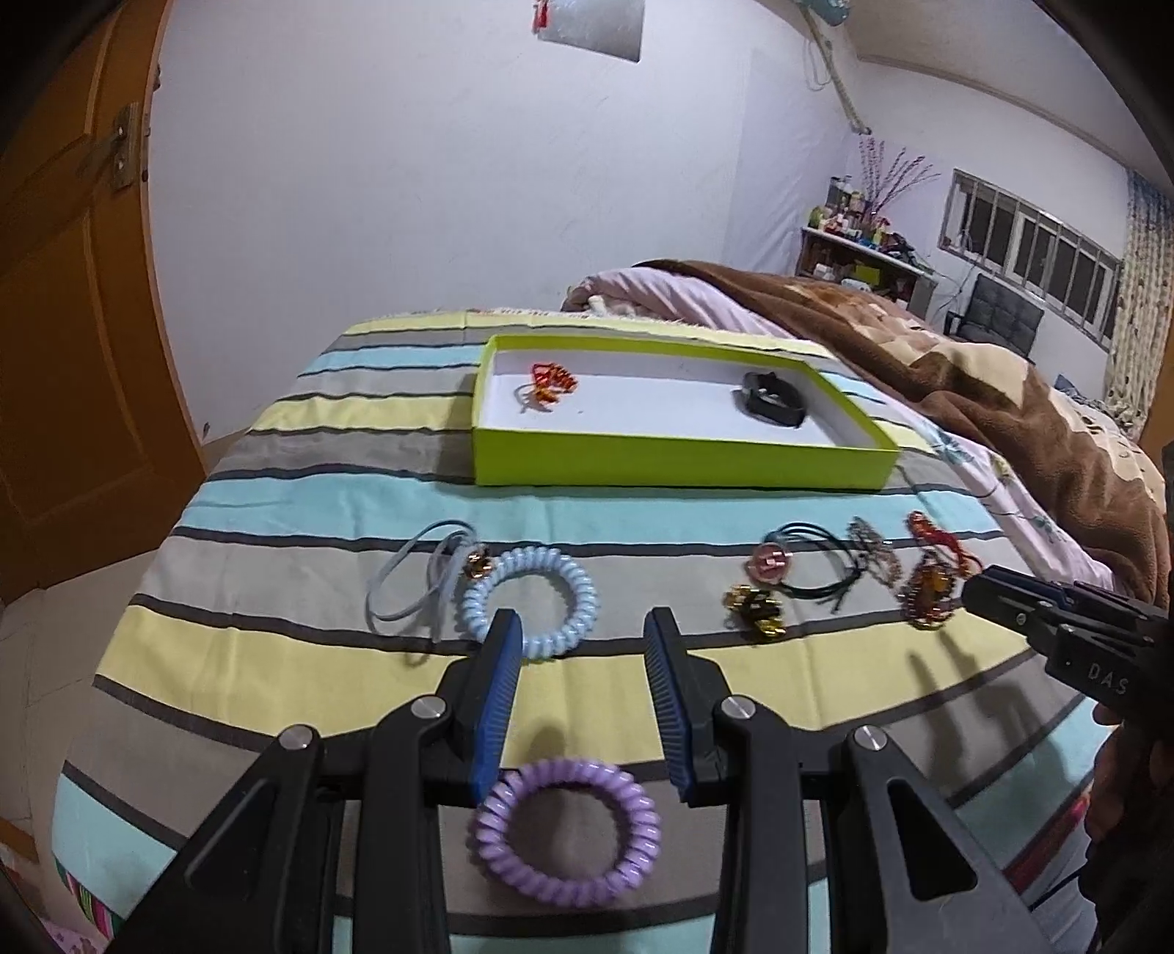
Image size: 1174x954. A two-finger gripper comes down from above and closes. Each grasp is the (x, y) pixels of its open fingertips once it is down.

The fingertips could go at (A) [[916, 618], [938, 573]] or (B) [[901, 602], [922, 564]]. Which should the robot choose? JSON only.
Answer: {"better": "A", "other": "slips"}

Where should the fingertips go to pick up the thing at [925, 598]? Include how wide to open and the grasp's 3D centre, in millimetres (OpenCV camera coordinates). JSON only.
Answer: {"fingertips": [[893, 564], [960, 614]], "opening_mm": 54, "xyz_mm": [194, 48, 193]}

